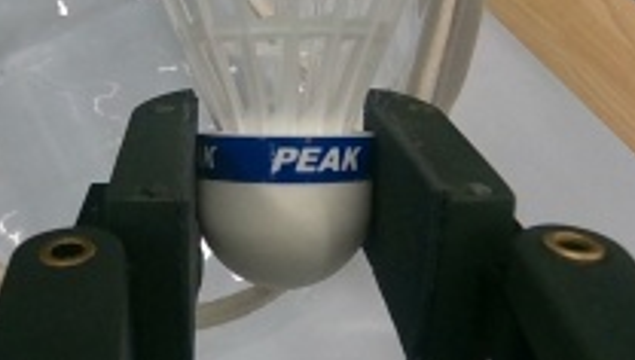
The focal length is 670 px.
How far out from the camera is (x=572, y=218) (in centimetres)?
35.7

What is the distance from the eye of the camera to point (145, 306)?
0.253ft

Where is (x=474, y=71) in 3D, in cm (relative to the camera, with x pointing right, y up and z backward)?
(8.9, 6.3, -39.5)

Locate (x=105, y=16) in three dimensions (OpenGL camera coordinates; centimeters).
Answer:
(-13.2, 10.2, -39.8)

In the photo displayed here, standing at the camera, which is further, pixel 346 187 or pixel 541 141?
pixel 541 141

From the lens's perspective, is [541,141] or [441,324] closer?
[441,324]

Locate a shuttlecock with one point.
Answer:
[282,25]

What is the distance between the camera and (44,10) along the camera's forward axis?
0.394 m

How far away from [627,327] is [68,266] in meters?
0.054

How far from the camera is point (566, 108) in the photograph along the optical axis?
387 mm

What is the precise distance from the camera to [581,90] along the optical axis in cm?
42.0

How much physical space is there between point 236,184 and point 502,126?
12.12 inches

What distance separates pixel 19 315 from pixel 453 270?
4.8 centimetres

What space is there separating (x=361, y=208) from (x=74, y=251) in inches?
1.66

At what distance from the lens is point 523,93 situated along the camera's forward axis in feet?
1.280

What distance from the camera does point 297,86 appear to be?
0.096 meters

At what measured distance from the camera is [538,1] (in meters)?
0.451
